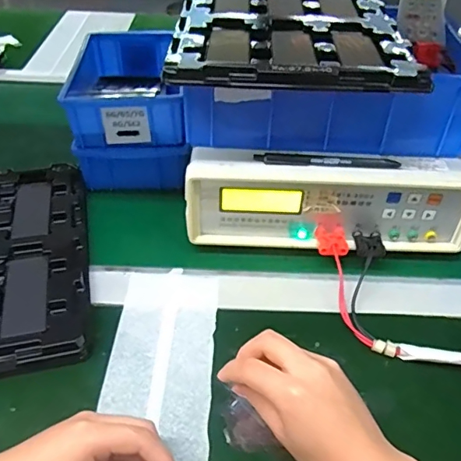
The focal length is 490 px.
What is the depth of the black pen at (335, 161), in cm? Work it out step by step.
Edges: (253, 158), (400, 163)
Physical span across the view ~ 14.1 cm
Span in pixels = sqrt((400 - 253)**2 + (163 - 158)**2) = 147 px
Depth = focal length * physical span / span in pixels = 490 * 14.1 / 147 = 47.0 cm
